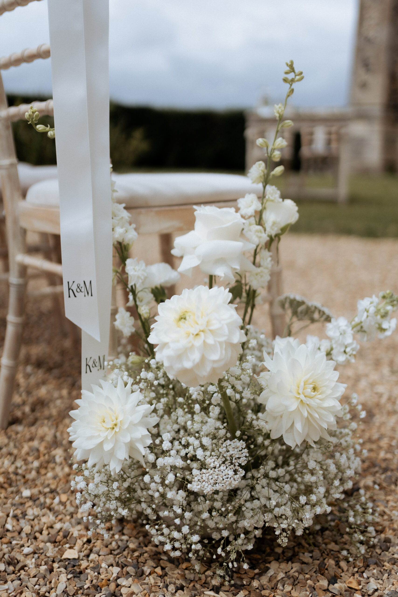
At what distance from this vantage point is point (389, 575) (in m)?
0.95

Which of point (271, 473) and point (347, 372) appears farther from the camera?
point (347, 372)

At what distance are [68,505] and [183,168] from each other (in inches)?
446

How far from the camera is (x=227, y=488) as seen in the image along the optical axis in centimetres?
85

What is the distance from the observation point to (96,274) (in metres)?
1.00

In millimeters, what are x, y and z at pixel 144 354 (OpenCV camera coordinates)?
(-134, 137, 1191)

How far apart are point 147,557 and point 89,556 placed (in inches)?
4.9

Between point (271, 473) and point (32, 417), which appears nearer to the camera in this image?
point (271, 473)

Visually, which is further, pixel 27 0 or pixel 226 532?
pixel 27 0

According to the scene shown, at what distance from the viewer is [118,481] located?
37.2 inches

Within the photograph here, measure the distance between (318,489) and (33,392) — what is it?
3.61 feet

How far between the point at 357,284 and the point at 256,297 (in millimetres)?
2293

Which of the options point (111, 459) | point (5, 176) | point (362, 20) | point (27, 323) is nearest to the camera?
point (111, 459)

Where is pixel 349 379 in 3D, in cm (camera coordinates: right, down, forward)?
(58, 31, 186)

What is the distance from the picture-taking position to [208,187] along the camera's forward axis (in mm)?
1357

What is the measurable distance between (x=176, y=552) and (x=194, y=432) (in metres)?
0.21

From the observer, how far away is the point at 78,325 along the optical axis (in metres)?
1.01

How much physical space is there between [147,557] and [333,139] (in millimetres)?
6514

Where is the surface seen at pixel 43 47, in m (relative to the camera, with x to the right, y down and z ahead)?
(-0.34, -0.55, 1.07)

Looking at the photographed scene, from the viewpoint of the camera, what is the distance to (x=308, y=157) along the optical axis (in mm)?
6984

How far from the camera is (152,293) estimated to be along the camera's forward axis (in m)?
1.08

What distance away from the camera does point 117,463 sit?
83cm

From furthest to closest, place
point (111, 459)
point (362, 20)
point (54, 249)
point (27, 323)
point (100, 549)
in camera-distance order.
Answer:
point (362, 20) → point (27, 323) → point (54, 249) → point (100, 549) → point (111, 459)
